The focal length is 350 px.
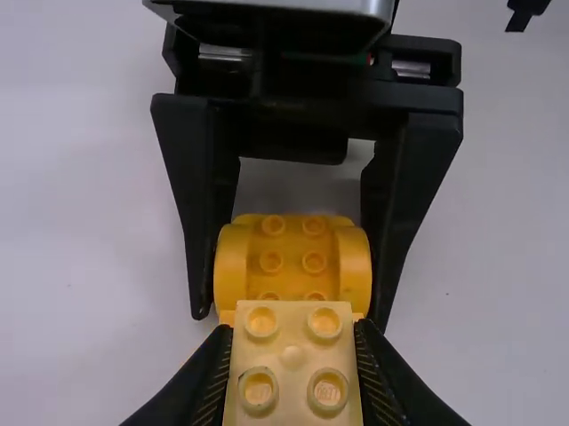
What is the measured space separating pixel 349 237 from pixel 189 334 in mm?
74

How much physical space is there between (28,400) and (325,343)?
11.5cm

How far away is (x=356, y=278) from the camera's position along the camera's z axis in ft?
0.40

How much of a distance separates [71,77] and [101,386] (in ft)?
0.67

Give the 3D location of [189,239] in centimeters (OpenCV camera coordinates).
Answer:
(-3.6, 0.8, 12.2)

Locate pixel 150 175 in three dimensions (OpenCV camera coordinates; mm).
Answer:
(-75, -22, 185)

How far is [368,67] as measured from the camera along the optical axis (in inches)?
4.33

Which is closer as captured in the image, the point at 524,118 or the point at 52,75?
the point at 524,118

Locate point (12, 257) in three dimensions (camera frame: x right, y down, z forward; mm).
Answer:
(-128, 19, 157)

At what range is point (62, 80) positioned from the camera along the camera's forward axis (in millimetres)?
231

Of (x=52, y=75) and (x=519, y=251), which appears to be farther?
(x=52, y=75)

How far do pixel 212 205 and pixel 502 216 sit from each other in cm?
14.2

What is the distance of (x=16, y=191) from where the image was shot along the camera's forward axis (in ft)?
0.59

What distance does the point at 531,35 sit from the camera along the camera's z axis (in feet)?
0.87

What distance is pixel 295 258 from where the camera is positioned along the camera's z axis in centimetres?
13.3

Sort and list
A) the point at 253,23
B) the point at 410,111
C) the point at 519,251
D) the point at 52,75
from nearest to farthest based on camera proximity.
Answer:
the point at 253,23 < the point at 410,111 < the point at 519,251 < the point at 52,75

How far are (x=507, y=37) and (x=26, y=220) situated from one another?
1.115ft

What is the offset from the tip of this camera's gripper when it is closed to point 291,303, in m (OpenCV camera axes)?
(-0.001, -0.011, 0.001)

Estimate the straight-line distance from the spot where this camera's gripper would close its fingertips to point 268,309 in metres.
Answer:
0.01

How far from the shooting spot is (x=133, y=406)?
0.407 feet

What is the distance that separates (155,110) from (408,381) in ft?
0.33

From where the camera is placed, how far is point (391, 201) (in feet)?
0.38

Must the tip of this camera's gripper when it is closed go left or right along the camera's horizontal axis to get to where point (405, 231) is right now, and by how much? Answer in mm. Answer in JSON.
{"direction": "right", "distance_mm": 38}

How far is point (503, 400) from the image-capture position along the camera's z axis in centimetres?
12.6

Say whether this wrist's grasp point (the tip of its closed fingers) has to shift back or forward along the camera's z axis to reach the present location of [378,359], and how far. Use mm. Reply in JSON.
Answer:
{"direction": "back", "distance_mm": 25}

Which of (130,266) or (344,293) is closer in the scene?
(344,293)

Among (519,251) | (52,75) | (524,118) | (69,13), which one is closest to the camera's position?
(519,251)
